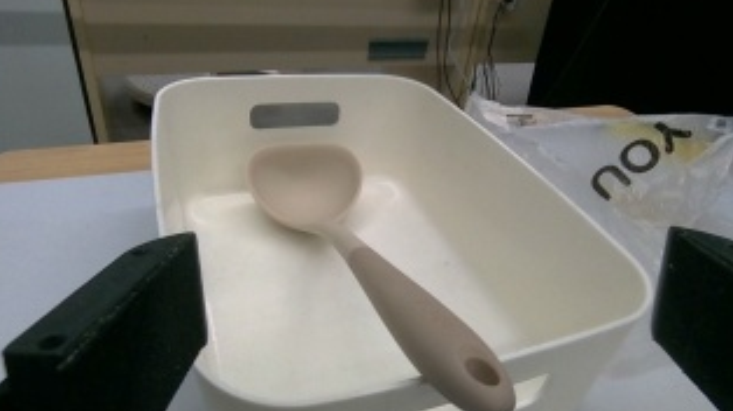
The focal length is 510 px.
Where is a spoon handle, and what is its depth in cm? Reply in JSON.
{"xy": [456, 363], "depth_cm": 14.4}
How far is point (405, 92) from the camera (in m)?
0.40
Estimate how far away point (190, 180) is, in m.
0.37
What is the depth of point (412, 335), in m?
0.17
